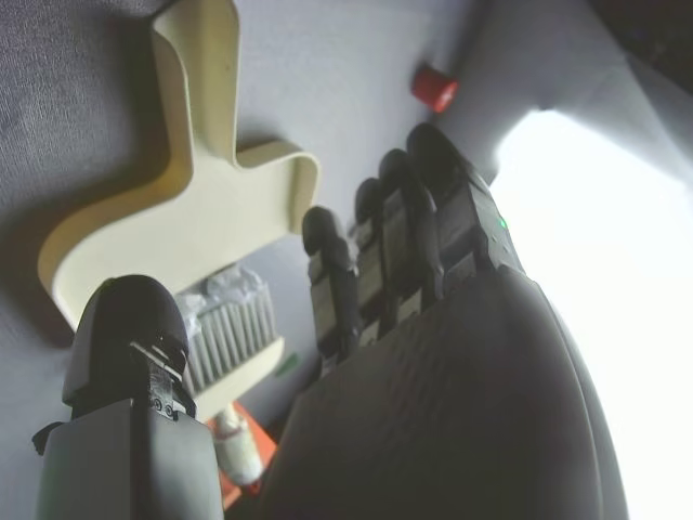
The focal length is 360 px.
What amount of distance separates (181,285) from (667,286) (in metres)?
0.469

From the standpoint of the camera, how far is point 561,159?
0.372 meters

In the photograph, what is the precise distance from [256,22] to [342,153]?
0.496 ft

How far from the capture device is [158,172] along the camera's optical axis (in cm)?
18.8

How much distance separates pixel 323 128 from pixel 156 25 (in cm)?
14.5

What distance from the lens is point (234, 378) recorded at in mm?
346

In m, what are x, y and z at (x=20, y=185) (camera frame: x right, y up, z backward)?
(-0.144, 0.037, -0.143)

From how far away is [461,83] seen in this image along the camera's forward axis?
402 millimetres

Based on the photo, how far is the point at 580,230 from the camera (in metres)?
0.400

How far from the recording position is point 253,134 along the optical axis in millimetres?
227

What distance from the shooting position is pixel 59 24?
0.119 m

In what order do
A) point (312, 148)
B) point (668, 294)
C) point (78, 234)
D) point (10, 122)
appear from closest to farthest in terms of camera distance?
1. point (10, 122)
2. point (78, 234)
3. point (312, 148)
4. point (668, 294)

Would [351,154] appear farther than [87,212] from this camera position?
Yes

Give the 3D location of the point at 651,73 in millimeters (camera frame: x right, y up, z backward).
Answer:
(239, 173, -297)

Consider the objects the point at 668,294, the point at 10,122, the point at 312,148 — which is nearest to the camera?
the point at 10,122

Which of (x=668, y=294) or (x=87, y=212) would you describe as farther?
(x=668, y=294)

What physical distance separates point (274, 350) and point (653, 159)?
410 mm

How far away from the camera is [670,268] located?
0.363m

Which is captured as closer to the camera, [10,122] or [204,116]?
[10,122]

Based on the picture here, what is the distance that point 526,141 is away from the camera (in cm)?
38.6

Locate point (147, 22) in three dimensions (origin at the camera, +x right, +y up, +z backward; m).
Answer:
(-0.089, 0.102, -0.140)

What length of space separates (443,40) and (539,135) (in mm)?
139

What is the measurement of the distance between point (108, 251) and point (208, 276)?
3.52 inches
